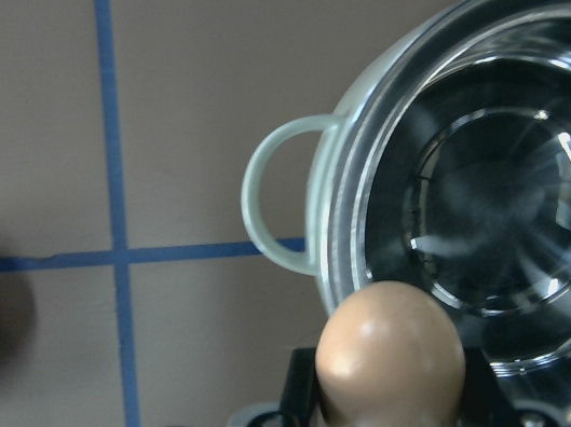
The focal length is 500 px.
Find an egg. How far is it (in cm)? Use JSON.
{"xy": [390, 348], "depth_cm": 13.5}
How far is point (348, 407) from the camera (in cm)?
13.5
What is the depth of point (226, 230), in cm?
34.0
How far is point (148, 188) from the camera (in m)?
0.332
